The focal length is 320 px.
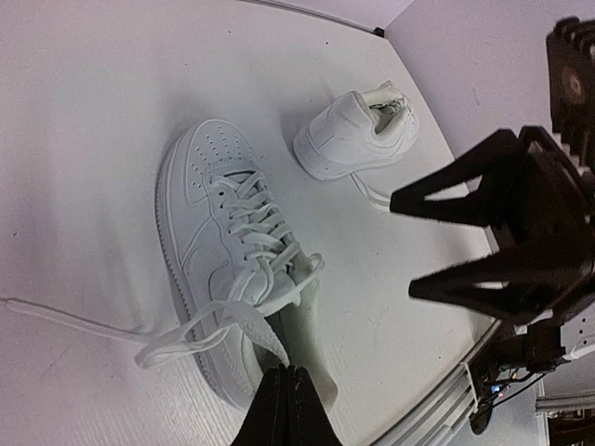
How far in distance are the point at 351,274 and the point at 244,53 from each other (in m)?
0.345

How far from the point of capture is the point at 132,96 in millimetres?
310

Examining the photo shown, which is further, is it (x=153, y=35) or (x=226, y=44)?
(x=226, y=44)

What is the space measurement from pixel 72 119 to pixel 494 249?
781 millimetres

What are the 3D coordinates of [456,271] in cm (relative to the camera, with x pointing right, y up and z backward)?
(6.9, -2.2, -11.7)

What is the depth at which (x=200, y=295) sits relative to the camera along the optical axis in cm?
22.5

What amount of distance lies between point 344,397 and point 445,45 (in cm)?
74.6

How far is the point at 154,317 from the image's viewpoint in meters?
0.251

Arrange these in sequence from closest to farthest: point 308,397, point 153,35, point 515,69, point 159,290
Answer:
point 308,397, point 159,290, point 153,35, point 515,69

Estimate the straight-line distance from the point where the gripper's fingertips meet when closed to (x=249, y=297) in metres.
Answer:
0.104

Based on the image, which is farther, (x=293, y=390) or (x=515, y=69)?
(x=515, y=69)

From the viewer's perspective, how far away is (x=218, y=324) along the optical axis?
0.631 feet

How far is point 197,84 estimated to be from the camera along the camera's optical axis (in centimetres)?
36.1

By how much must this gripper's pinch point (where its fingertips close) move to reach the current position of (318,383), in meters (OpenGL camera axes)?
(0.020, -0.064, -0.106)

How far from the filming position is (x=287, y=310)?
0.232 metres

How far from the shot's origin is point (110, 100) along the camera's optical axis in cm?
29.5

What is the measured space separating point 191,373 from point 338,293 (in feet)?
0.614

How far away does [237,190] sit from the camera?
251mm

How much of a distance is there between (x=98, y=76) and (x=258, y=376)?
351mm

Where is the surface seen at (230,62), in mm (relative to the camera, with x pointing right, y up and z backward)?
(-83, 216, -401)

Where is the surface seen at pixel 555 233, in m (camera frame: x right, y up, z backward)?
(0.126, -0.008, -0.113)

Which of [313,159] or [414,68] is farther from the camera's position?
[414,68]

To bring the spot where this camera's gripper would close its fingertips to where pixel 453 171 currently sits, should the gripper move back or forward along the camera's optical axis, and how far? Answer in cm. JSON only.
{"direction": "forward", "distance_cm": 5.0}

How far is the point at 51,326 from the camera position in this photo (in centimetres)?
20.1

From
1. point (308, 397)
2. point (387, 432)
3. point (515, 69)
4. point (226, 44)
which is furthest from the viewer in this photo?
point (515, 69)

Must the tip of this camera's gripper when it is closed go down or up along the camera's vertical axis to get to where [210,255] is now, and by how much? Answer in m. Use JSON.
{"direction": "up", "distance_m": 0.024}

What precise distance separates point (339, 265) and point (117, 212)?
0.251 meters
